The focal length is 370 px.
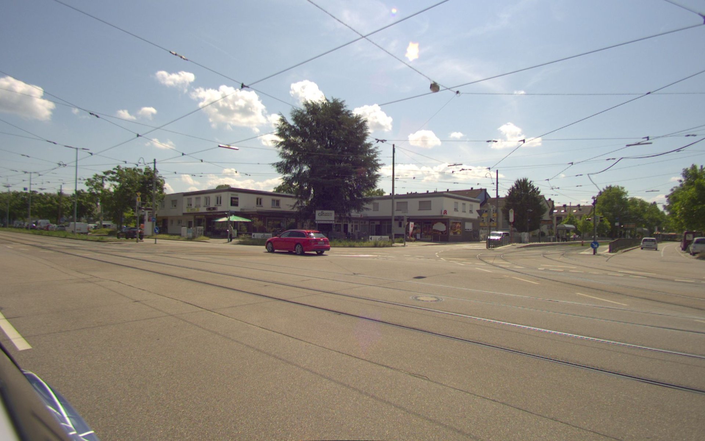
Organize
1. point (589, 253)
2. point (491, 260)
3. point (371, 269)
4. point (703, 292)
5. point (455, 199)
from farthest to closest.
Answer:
point (455, 199) → point (589, 253) → point (491, 260) → point (371, 269) → point (703, 292)

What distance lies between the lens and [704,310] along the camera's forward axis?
7.51 metres

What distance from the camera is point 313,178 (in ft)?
142

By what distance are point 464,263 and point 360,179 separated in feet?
92.4

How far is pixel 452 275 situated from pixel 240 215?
4489 centimetres

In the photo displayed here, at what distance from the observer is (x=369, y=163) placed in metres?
44.8

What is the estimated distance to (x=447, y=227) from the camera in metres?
54.8

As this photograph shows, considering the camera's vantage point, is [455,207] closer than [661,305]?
No

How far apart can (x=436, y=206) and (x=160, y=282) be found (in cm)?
4760

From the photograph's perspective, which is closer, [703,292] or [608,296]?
[608,296]

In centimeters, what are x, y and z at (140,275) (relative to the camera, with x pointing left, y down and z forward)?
(666, 174, 1178)

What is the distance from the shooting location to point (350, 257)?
2086 cm

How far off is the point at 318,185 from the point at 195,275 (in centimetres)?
3406

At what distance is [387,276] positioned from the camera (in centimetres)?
1221

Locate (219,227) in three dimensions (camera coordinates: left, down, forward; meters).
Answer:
(20.25, 1.29, 58.25)

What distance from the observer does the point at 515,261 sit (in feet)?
66.6

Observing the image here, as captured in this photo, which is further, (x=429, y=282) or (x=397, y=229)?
(x=397, y=229)

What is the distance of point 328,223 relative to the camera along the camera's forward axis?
46.8 metres

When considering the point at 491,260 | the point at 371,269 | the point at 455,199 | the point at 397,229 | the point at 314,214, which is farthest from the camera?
the point at 397,229

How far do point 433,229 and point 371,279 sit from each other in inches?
1832

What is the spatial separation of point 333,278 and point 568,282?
24.9 feet

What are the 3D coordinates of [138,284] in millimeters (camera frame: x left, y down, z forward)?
(5539, 1674, 9722)

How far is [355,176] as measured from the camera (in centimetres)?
4354
